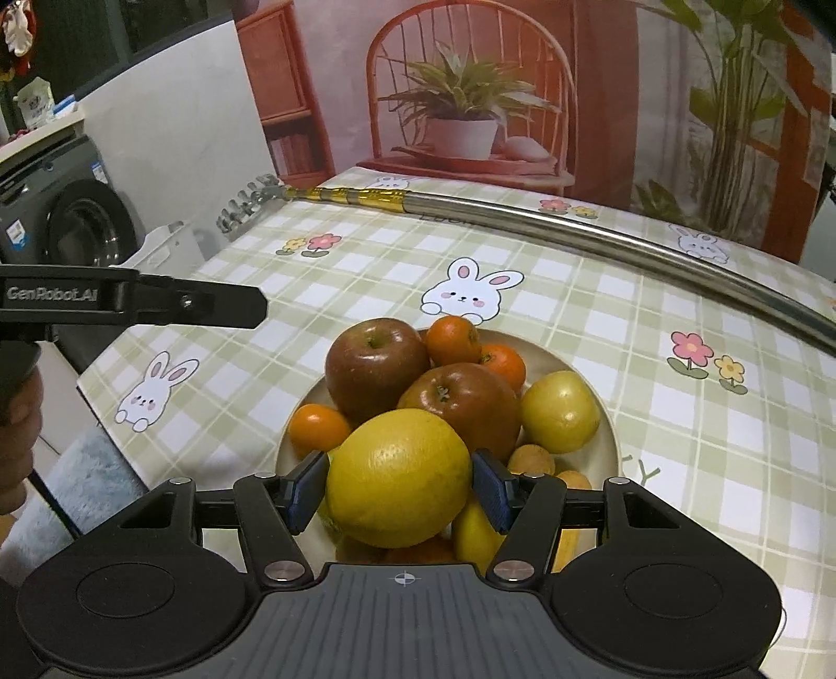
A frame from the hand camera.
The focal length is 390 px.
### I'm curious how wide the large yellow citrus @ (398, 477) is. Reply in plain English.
My estimate is 52 millimeters.

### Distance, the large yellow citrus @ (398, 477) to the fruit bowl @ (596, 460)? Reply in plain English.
That's roughly 140 millimeters.

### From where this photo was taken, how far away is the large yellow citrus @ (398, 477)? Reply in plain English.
120 millimeters.

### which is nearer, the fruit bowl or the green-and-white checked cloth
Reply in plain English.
That's the fruit bowl.

